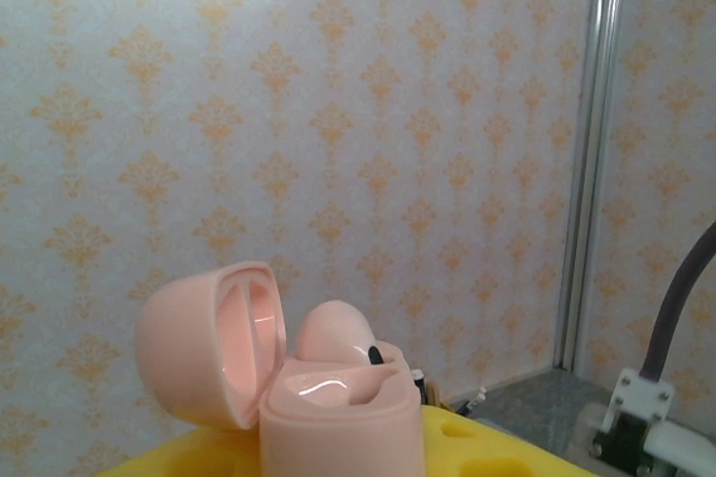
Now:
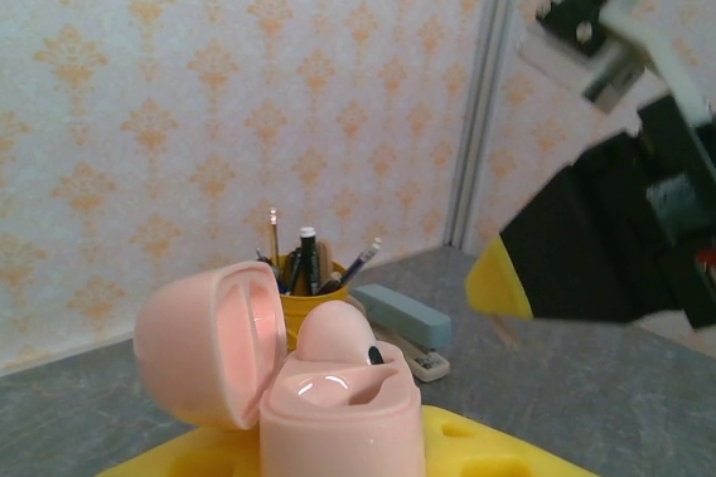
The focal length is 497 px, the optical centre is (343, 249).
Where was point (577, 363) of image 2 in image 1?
out of view
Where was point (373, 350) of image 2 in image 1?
on the gripper
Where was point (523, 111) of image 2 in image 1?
[627, 233]
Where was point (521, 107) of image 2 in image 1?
[624, 230]
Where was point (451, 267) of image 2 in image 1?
[563, 394]
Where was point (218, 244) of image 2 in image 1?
hidden
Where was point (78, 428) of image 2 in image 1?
out of view
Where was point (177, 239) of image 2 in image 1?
hidden
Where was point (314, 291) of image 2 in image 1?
hidden
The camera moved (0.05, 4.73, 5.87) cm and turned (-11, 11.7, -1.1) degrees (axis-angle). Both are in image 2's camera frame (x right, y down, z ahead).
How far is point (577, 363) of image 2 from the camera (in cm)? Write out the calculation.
Same point in image 1: out of view, so can't triangulate
Depth ~ 58.0 cm
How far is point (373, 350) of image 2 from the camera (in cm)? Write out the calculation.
Same point in image 1: it moves with the camera, so can't triangulate
Depth ~ 8.0 cm
